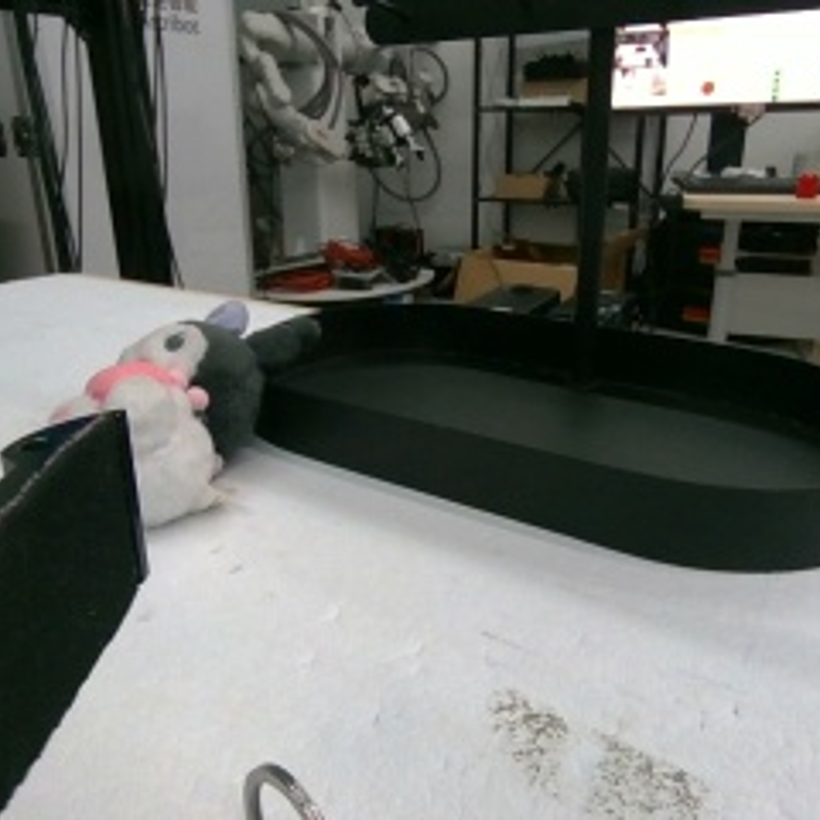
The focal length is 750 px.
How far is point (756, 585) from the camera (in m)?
0.227
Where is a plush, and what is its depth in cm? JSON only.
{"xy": [186, 377], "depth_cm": 28.0}
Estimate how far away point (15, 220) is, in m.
2.136
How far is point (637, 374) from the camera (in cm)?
38.1
